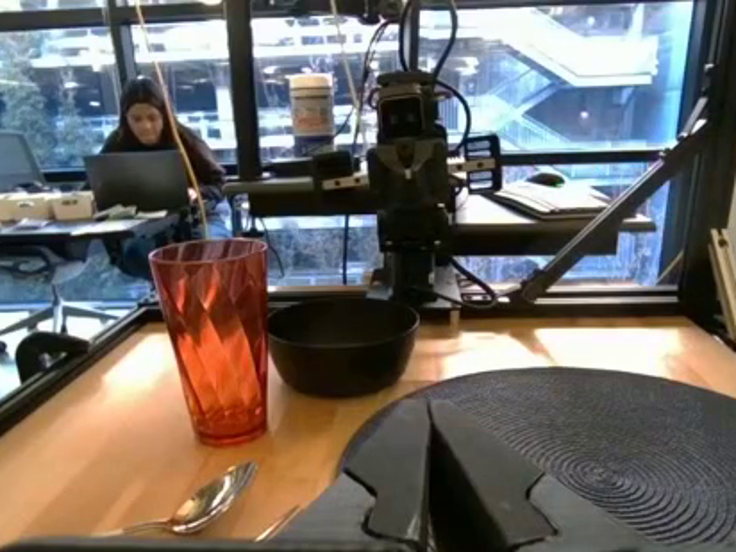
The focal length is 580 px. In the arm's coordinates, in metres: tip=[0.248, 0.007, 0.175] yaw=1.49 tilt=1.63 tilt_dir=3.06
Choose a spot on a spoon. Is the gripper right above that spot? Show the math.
Spoon: pixel (206, 501)
Spot straight below the gripper: below the image
Error right in the image ≈ -0.123 m
Error up in the image ≈ 0.237 m
Image right, in the arm's axes = (cos(yaw), sin(yaw)) = (cos(1.49), sin(1.49)) = (0.081, 0.997)
Image up, in the arm's axes = (-sin(yaw), cos(yaw)) = (-0.997, 0.081)
Move = error right × image right + error up × image up = -0.123 × (0.081, 0.997) + 0.237 × (-0.997, 0.081) = (-0.246, -0.103) m
Goal = tip + move = (0.248, 0.007) + (-0.246, -0.103) = (0.002, -0.096) m
Distance to move = √((-0.246)² + (-0.103)²) = 0.267 m
Lined up (within 0.02 m)? 0.267 ≥ 0.02, so no
